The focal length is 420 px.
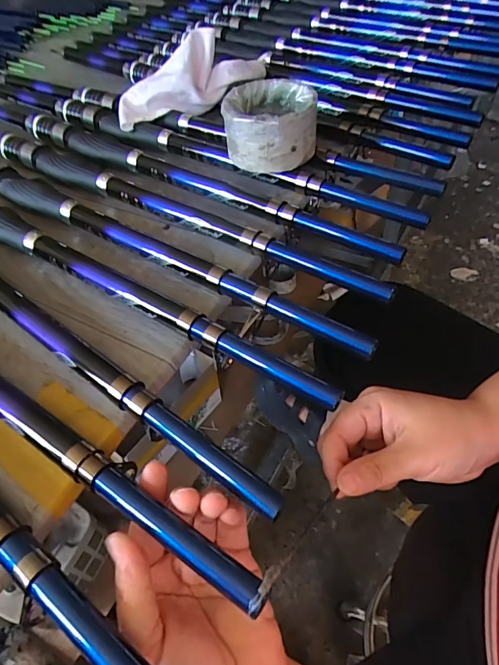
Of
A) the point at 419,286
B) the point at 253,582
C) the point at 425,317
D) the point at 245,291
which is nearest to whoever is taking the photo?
the point at 253,582

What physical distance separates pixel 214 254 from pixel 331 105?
25.0 centimetres

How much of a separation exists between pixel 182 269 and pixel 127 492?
0.164m

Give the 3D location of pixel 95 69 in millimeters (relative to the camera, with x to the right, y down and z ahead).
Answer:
(-226, -384, 615)

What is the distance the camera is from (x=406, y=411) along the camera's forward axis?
267mm

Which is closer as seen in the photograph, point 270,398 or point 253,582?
point 253,582

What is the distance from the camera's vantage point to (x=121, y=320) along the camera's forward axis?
0.303 m

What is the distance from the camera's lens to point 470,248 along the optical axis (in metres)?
1.450

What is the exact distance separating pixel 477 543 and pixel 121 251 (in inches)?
17.90

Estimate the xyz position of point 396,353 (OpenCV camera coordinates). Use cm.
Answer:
(18.5, 2.6, 52.6)

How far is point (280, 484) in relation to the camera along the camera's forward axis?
989 millimetres

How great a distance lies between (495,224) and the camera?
59.89 inches

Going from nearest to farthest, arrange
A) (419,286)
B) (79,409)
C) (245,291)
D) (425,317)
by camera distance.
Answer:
1. (79,409)
2. (245,291)
3. (425,317)
4. (419,286)

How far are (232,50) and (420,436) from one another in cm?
57.8

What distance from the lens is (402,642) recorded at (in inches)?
16.16

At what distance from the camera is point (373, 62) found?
0.528 meters

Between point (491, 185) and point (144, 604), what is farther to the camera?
point (491, 185)

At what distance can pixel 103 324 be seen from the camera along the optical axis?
0.303m

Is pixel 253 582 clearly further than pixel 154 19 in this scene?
No

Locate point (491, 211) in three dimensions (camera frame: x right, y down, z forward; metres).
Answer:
(0.903, -0.452, 1.569)

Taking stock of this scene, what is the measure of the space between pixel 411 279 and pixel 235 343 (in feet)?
4.073

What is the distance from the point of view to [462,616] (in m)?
0.408

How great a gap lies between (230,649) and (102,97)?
1.851ft
